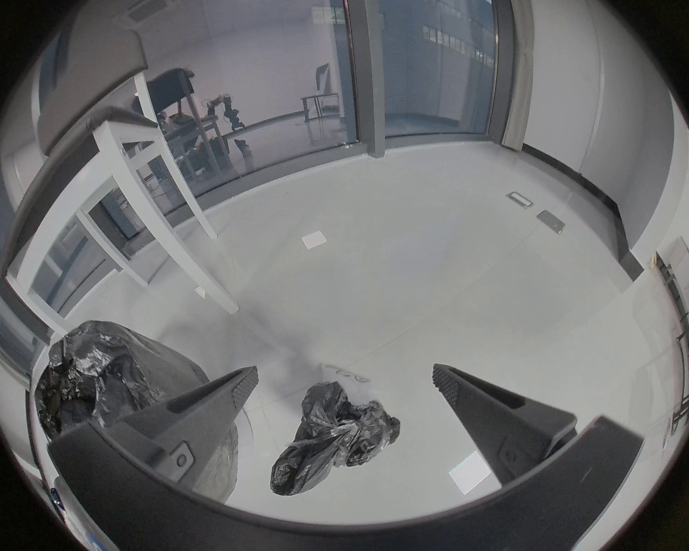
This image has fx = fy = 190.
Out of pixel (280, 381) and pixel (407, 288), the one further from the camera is pixel (407, 288).
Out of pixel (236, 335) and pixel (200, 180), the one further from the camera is pixel (200, 180).
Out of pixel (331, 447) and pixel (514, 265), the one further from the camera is pixel (514, 265).
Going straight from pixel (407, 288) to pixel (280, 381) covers 30.6 centimeters.
